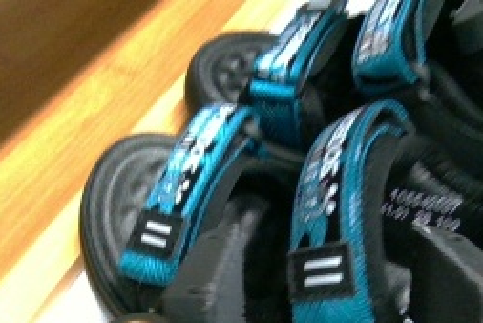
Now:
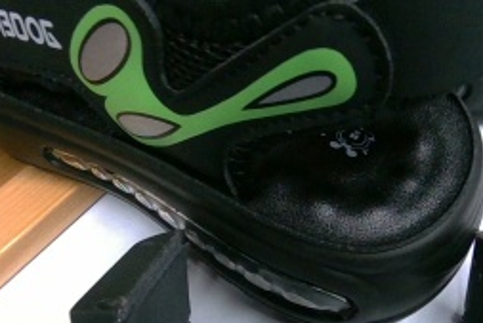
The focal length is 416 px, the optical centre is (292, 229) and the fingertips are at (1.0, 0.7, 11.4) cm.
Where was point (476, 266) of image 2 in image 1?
[344, 277]
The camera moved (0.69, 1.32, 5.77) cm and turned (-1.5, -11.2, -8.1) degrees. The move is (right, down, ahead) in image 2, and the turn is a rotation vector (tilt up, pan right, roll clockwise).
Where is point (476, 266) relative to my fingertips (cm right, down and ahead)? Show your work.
Match in image 1: (344, 277)
Lens distortion: small
Corrected for the turn = (344, 277) rotated by (1.5, 11.2, 8.1) degrees = (422, 281)
Disparity in x = 422 - 476 = -54 px
Pixels from centre = 422 - 292 = 130 px
Depth = (focal length * move right - pixels from centre * move ahead) / disparity = (416 * 0.69 - 130 * 5.77) / (-54) = (287.04 - 750.1) / (-54) = -463.06 / (-54) = 8.6 cm
Right of the camera = (x - centre x) * depth / focal length = (476 - 292) * 8.6 / 416 = 3.8 cm
Down from the camera = (y - centre y) * depth / focal length = (266 - 229) * 8.6 / 416 = 0.8 cm
From the fingertips = (right, down, depth) - fingertips = (3.8, 0.8, 8.6) - (1.0, 0.7, 11.4) = (2.8, 0.1, -2.8) cm
Would the fingertips close on that exact spot? maybe
